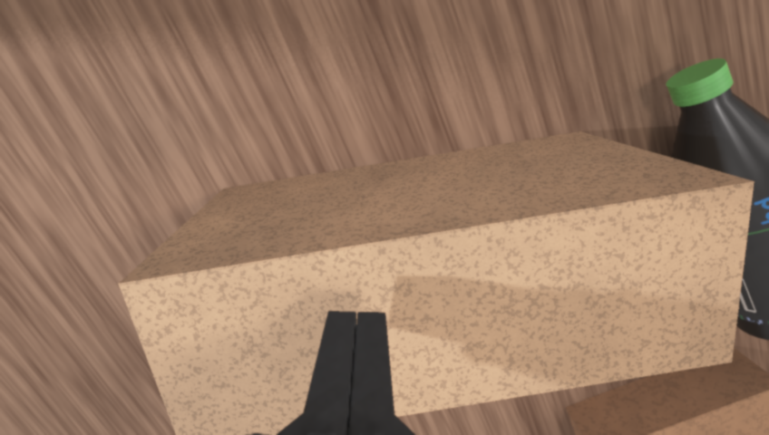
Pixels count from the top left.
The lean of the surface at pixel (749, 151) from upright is 63°.
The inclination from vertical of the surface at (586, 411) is 0°.
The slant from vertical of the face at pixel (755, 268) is 47°.
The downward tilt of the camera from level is 71°.
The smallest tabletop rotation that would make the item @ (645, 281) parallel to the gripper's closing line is 10°.
